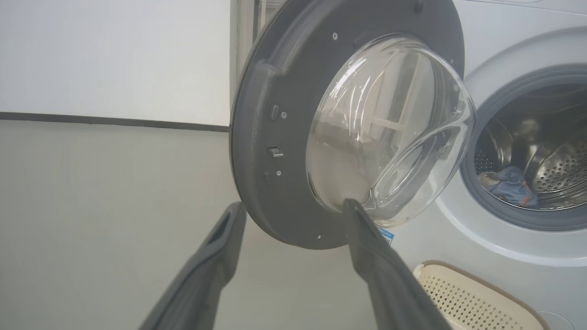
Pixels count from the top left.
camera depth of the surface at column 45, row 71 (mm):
1288
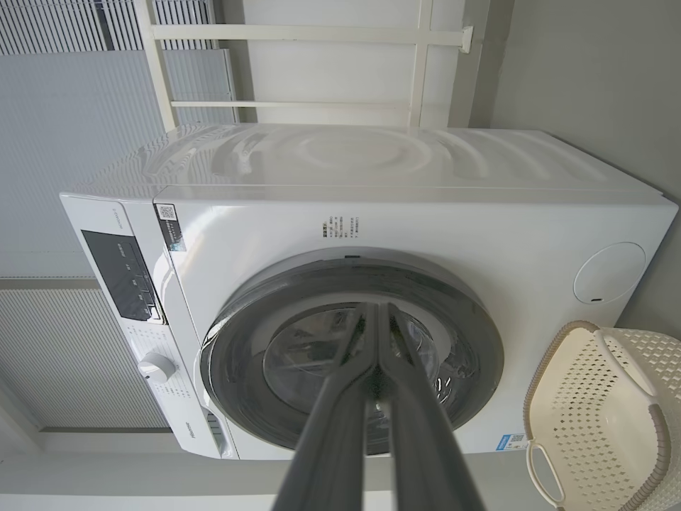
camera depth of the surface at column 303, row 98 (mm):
1136
